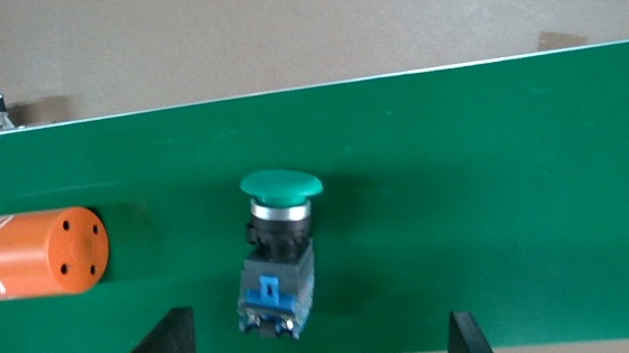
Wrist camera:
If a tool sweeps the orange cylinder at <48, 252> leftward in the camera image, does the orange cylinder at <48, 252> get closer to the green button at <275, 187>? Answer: no
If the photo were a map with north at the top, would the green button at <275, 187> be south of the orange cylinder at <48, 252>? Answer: no
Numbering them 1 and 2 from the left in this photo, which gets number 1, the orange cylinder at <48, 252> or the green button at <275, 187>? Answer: the orange cylinder
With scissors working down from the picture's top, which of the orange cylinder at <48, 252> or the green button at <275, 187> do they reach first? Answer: the green button
